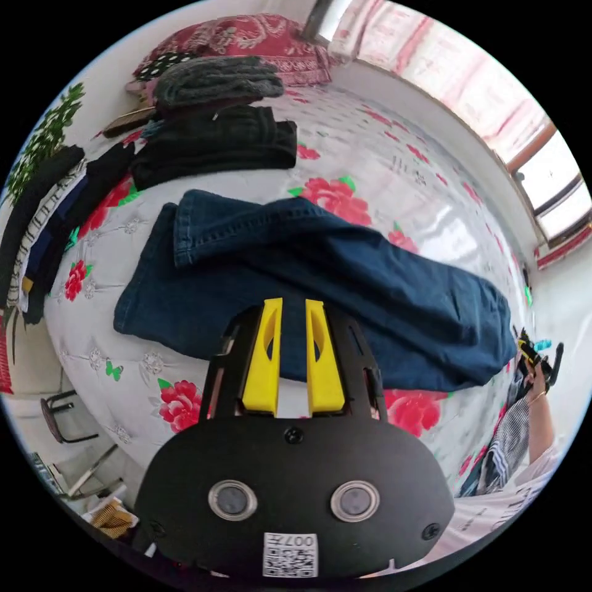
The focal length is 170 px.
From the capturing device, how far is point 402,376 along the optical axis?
0.238 meters

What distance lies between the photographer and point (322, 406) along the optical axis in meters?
0.061

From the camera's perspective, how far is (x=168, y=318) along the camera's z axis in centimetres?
19.9

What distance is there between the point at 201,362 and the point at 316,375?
0.621ft

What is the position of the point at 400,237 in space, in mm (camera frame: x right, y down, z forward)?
(224, -140, 330)

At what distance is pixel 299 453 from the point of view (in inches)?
1.61

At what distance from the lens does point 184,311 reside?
207 mm

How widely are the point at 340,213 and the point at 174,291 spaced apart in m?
0.320

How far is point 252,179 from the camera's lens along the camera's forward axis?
29.0 cm

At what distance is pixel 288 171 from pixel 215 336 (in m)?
0.353

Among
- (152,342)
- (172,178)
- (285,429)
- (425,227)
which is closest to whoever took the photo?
(285,429)

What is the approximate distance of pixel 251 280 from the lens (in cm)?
23.5

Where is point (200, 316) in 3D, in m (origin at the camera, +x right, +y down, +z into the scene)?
(-0.132, 0.021, 0.211)

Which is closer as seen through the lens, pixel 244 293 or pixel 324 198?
pixel 244 293

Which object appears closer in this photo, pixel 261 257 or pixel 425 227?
pixel 261 257

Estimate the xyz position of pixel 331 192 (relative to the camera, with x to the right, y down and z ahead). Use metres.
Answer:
(0.068, -0.227, 0.321)

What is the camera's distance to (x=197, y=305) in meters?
0.213

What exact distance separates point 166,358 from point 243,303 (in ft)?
0.445

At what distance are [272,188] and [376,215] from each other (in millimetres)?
225

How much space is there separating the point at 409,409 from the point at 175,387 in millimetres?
370

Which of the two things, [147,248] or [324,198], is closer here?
[147,248]

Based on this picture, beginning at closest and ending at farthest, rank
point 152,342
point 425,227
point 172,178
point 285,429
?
point 285,429 < point 152,342 < point 172,178 < point 425,227

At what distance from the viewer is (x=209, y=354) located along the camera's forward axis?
201 mm
